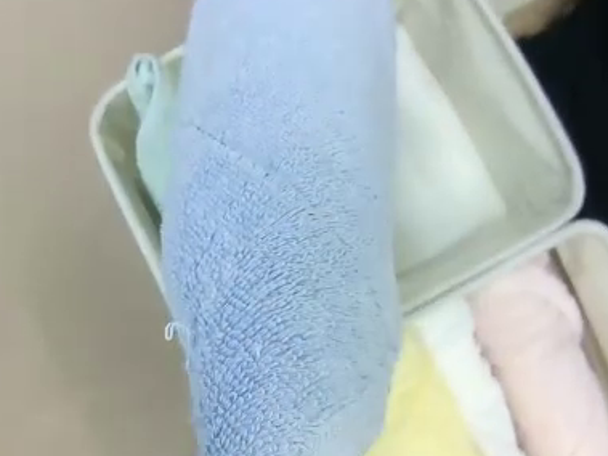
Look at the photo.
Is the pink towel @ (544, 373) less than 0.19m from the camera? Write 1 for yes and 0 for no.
0
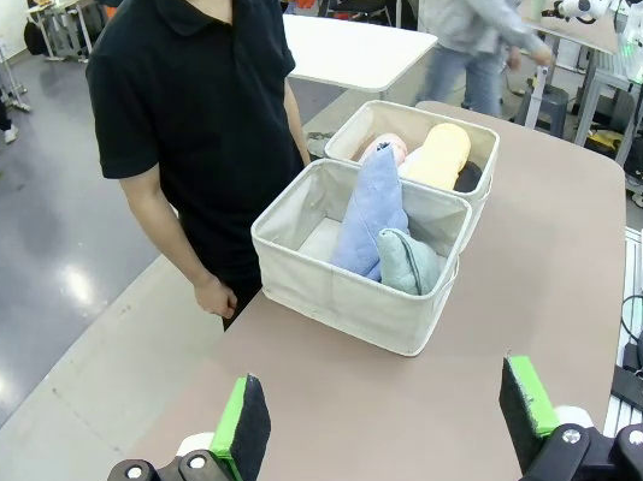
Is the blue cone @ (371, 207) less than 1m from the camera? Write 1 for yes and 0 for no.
1
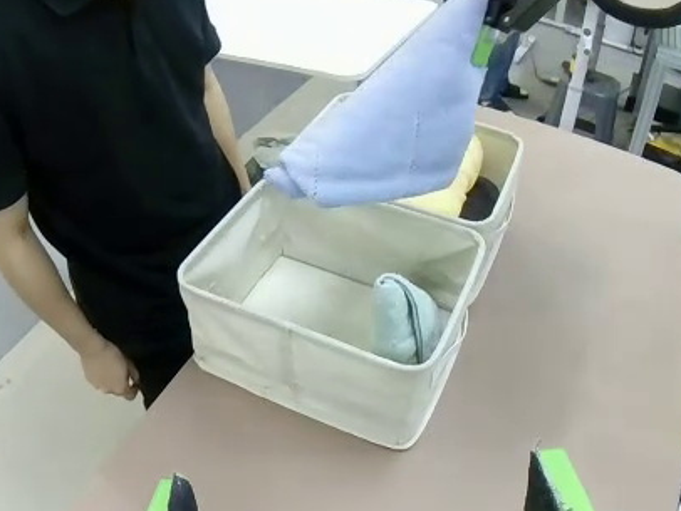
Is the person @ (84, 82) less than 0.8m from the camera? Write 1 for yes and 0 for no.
1
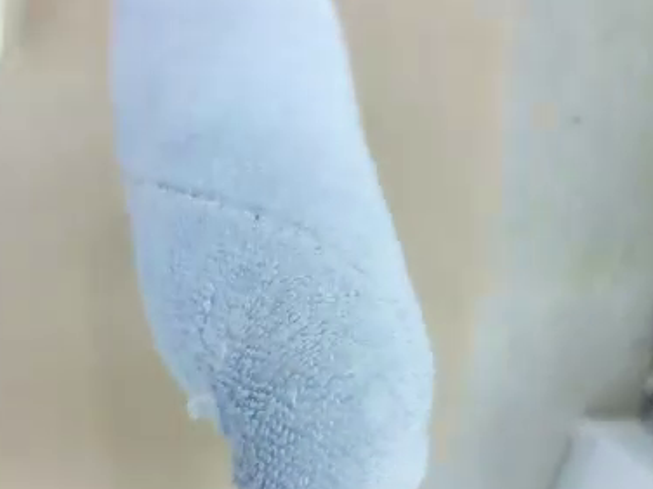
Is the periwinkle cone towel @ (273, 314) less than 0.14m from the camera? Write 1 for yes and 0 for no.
1
